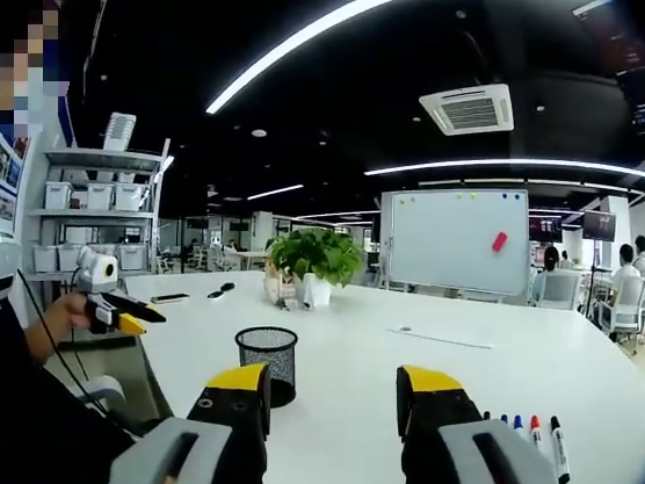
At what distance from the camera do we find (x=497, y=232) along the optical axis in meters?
1.119

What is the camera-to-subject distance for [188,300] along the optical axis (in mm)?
869

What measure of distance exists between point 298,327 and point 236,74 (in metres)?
2.506

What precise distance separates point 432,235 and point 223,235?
18.237 ft

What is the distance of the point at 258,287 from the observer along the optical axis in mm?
1298

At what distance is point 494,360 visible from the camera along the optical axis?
0.380 m

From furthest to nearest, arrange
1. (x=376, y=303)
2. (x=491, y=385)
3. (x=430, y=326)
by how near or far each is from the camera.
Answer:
(x=376, y=303) → (x=430, y=326) → (x=491, y=385)

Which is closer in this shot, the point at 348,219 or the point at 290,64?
the point at 290,64

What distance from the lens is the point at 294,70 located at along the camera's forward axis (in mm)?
2061

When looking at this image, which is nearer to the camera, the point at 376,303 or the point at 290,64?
the point at 376,303

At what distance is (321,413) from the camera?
272 millimetres

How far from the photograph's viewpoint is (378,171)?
4.622m

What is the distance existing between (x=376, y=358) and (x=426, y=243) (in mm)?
1126

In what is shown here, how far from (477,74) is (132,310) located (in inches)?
114.42

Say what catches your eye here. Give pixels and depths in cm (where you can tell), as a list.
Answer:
- black mesh pen holder [267,365]
- whiteboard [455,242]: 129.6 cm
- potted plant [316,265]: 85.0 cm

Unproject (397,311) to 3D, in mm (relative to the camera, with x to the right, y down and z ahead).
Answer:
(279, 257, 855)

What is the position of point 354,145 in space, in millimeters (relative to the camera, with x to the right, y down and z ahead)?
(507, -1552, 3697)

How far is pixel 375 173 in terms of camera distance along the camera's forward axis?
15.599ft
